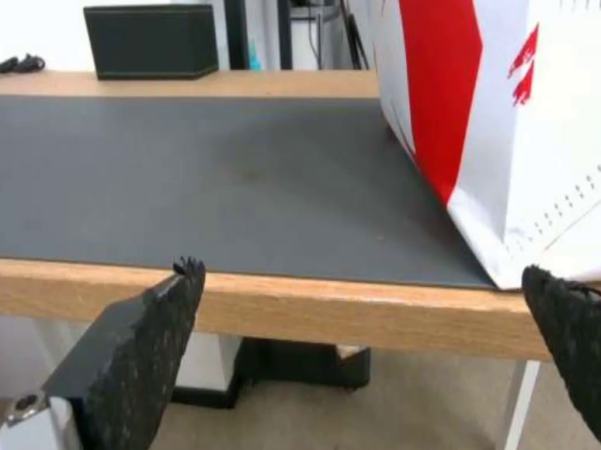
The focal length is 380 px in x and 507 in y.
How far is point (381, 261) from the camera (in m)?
0.23
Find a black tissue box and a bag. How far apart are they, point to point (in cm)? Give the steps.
Black tissue box: at (139, 40), depth ≈ 69.7 cm
Bag: at (545, 112), depth ≈ 18.1 cm
Offset across the image ≈ 53.3 cm
Depth offset = 69.7 − 18.1 = 51.6 cm
Straight-line distance = √(offset across the image² + depth offset²) = √(53.3² + 51.6²) = 74.2 cm
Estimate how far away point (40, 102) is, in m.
0.57
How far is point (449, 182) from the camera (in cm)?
22.0
